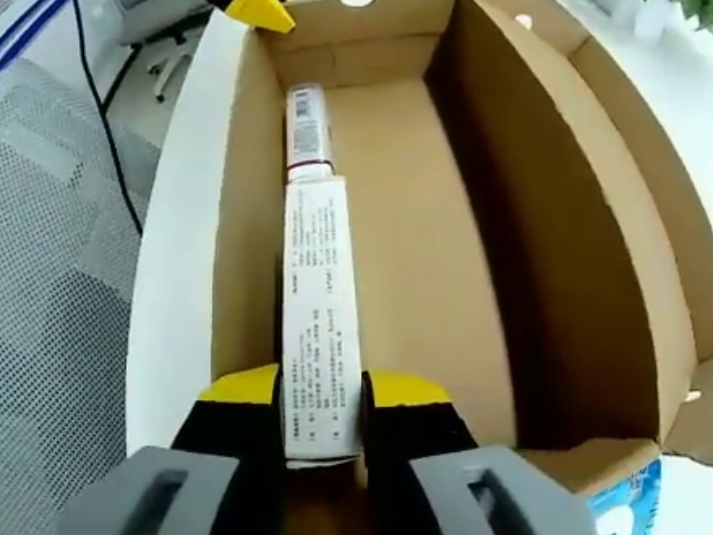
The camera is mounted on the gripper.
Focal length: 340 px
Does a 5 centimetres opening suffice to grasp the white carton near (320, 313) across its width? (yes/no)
Yes.
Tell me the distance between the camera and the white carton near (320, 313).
~11.9 centimetres.
